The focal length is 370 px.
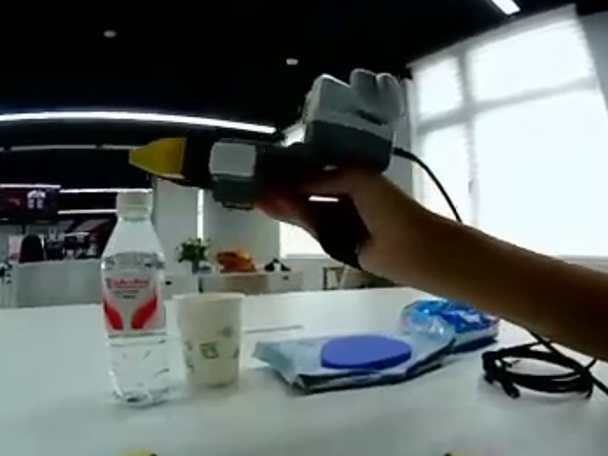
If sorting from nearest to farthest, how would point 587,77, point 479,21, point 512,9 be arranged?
point 587,77 → point 512,9 → point 479,21

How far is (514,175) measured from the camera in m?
2.398

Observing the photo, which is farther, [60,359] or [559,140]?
[559,140]

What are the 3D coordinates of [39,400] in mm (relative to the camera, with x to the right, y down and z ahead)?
(-246, 146, 248)

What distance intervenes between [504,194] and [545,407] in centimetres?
262.0

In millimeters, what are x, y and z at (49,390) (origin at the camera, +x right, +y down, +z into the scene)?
(-255, 148, 277)

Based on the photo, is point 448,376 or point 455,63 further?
point 455,63

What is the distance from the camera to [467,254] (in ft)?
0.710

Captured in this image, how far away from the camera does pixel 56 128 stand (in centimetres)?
416.5

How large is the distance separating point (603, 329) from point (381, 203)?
17.5cm

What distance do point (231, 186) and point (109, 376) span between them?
0.874 ft

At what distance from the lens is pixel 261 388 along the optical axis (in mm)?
329

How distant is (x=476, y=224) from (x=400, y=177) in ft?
3.107

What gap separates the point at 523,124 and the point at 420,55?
1402 mm

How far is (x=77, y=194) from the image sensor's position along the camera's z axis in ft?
16.042

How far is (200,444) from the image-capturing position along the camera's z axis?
0.688ft

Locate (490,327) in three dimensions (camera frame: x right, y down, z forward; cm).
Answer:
(27.1, 13.7, 47.6)

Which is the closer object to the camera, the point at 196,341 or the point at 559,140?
the point at 196,341

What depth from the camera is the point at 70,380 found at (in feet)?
1.038

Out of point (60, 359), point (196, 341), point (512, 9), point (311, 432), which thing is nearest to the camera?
point (311, 432)

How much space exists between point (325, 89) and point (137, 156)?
140 mm

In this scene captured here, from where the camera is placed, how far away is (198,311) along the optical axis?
1.096 feet

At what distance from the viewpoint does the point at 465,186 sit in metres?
2.806
